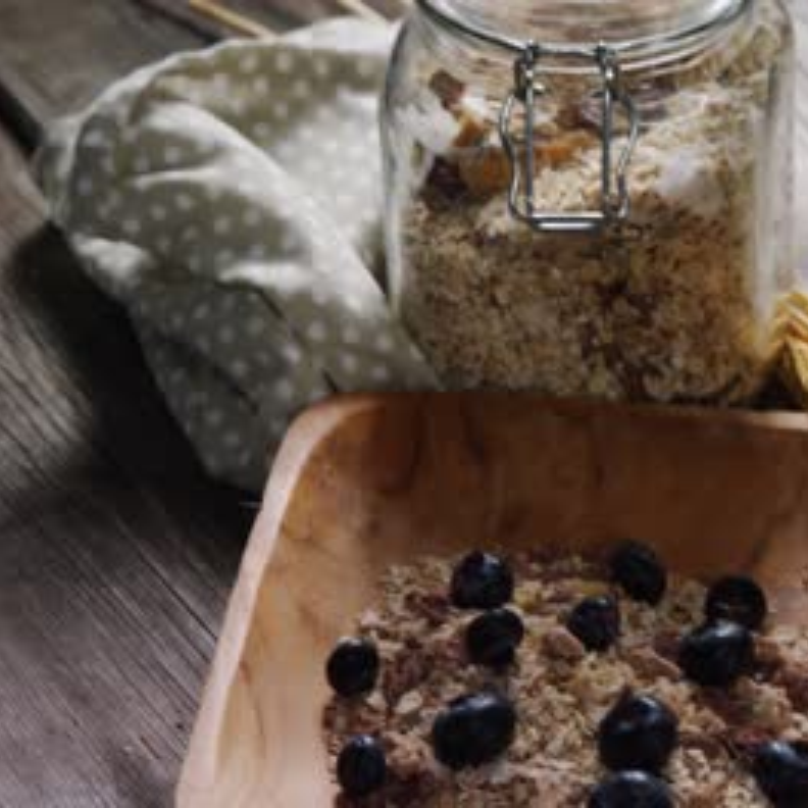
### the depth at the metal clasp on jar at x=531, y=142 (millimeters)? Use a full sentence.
The distance between the lens and the metal clasp on jar at x=531, y=142 is 1035 millimeters.

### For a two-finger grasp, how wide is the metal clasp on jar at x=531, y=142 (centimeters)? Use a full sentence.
The metal clasp on jar at x=531, y=142 measures 4 centimeters across.

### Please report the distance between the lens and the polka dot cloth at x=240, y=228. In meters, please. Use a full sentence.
The polka dot cloth at x=240, y=228 sits 1.12 meters from the camera.

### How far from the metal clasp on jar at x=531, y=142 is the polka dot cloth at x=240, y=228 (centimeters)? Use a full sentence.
The segment joining the polka dot cloth at x=240, y=228 and the metal clasp on jar at x=531, y=142 has a length of 12 centimeters.

